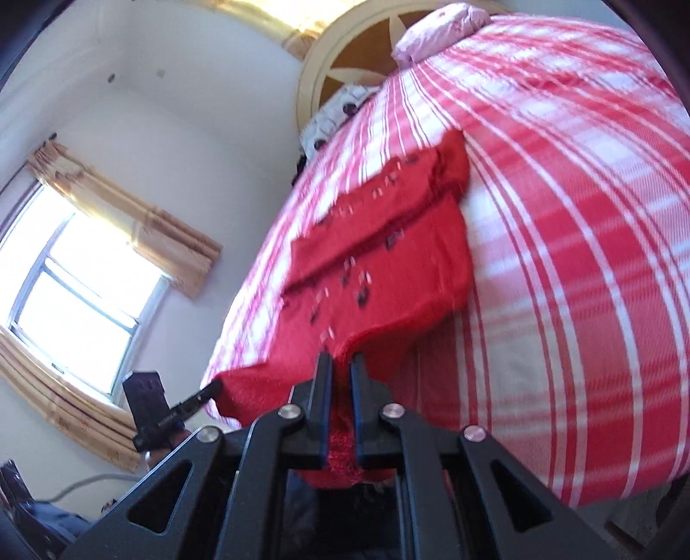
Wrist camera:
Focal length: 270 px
### distance from camera to the spot at (165, 395)? A rough figure will do.
roughly 129 cm

### distance from camera to the spot at (149, 152)? A rough figure will do.
roughly 151 cm

### distance from camera to the spot at (152, 298)? A rough figure will do.
roughly 144 cm

### distance from camera to the spot at (518, 244)? A rough figure will do.
roughly 17 cm

### distance from camera to the spot at (512, 379)? A rough figure will do.
roughly 14 cm

### distance from camera to the spot at (221, 437)? A rough figure will do.
roughly 7 cm

